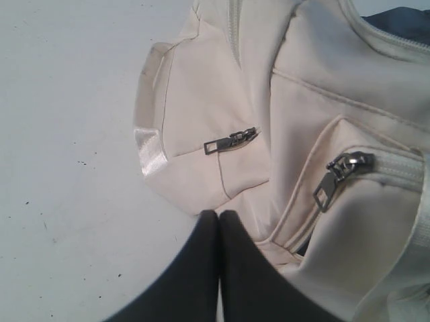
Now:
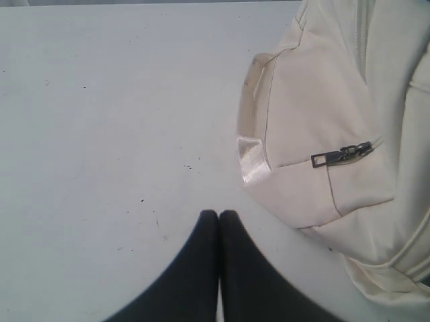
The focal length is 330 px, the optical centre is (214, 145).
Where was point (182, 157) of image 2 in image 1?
[76, 153]
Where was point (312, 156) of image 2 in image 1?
[205, 144]
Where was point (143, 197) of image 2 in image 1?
[28, 199]
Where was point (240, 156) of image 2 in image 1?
[139, 148]
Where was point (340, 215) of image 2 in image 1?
[229, 198]
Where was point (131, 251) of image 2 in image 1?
[13, 259]
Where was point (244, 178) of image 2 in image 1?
[143, 170]
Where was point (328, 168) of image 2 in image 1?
[219, 154]
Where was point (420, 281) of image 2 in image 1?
[296, 252]
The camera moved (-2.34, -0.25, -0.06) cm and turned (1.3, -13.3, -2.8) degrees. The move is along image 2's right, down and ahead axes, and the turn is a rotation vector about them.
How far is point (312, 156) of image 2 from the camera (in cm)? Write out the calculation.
Same point in image 1: (205, 144)
Lens distortion: small
Without the rotation = (205, 144) rotated by (-1.3, 13.3, 2.8) degrees = (282, 153)
Shift in x = 282 - 312 = -30 px
Pixels from centre = 282 - 214 = 68 px
Depth = (focal length * move right - pixels from centre * move ahead) / shift = (330 * (-2.34) - 68 * (-0.06)) / (-30) = (-772.2 - (-4.08)) / (-30) = -768.12 / (-30) = 25.6 cm
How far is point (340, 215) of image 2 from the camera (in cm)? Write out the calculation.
Same point in image 1: (229, 198)
Lens distortion: small
Without the rotation = (229, 198) rotated by (-1.3, 13.3, 2.8) degrees = (305, 211)
Shift in x = 305 - 340 = -35 px
Pixels from centre = 305 - 214 = 91 px
Depth = (focal length * move right - pixels from centre * move ahead) / shift = (330 * (-2.34) - 91 * (-0.06)) / (-35) = (-772.2 - (-5.46)) / (-35) = -766.74 / (-35) = 21.9 cm
